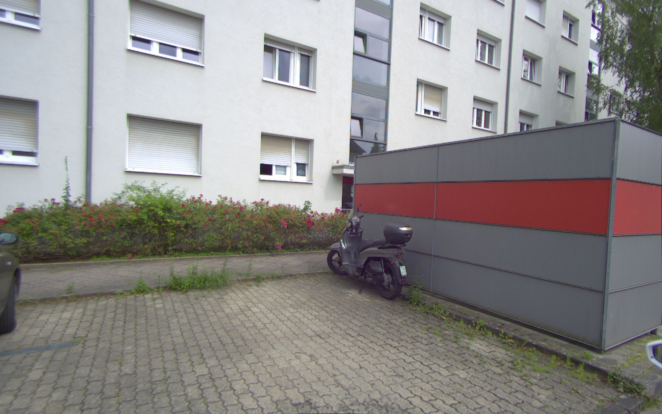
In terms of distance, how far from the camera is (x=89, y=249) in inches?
278

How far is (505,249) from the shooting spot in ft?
13.8

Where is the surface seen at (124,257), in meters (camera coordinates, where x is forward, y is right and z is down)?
(6.85, -4.21, 0.94)

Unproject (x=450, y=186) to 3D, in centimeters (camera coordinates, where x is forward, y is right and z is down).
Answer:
(497, 171, -32)

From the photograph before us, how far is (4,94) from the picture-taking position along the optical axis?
23.4ft

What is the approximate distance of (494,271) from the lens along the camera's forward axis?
14.2 ft

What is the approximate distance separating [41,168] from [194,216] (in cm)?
347

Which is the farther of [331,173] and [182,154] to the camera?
[331,173]

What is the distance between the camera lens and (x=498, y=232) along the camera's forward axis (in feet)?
14.1

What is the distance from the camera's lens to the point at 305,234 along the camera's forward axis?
8932 millimetres

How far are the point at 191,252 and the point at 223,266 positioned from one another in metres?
1.75

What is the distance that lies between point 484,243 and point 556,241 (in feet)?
2.89

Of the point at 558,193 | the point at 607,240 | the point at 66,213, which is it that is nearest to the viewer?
the point at 607,240

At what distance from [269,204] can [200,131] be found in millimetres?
2693

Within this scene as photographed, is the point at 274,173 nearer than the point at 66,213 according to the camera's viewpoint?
No

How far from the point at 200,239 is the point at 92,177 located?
111 inches

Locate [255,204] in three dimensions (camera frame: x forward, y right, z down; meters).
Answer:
(8.92, -2.05, -0.14)

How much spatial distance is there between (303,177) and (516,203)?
25.5ft

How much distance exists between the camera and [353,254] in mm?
6127

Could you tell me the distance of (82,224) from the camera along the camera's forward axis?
21.2ft

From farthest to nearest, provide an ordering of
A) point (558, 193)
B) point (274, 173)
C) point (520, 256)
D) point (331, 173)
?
point (331, 173) → point (274, 173) → point (520, 256) → point (558, 193)

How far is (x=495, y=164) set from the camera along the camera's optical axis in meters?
4.36

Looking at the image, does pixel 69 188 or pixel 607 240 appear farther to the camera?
pixel 69 188
